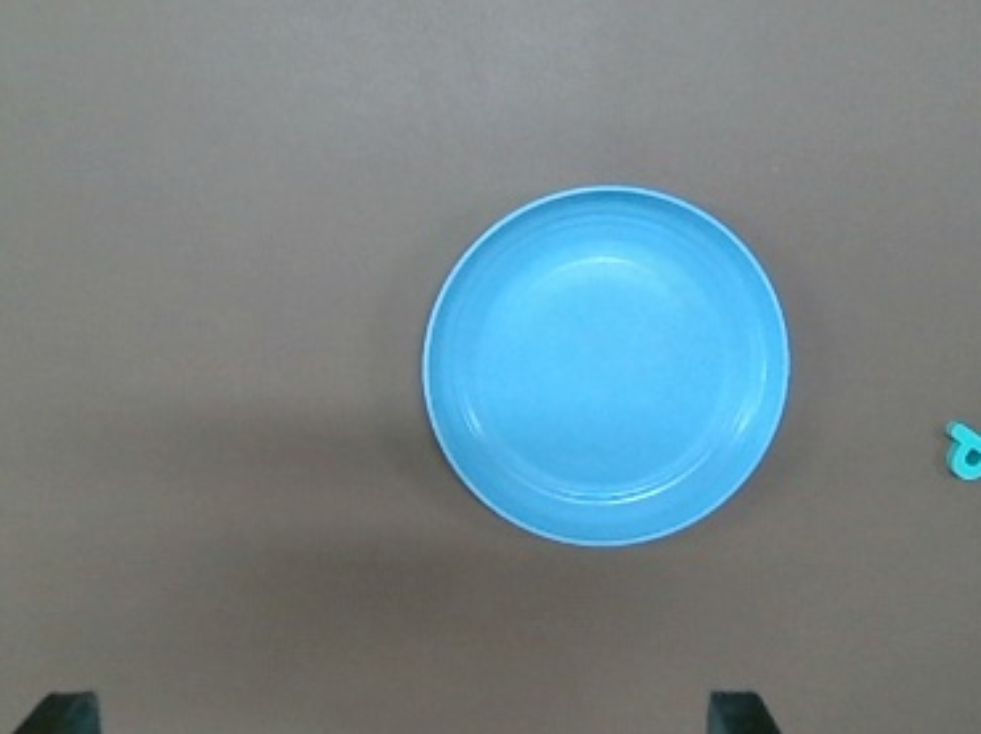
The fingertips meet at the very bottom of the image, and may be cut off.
The left/right gap between the gripper fingers and the blue plate near (608,335) measures eighty-five millimetres to the right.
On the wrist cam picture, the blue plate near (608,335) is away from where the fingers aim, vertically, by twenty-two millimetres up.
Only counting the approach direction, the blue plate near (608,335) is forward of the fingertip plane by four hundred eleven millimetres.
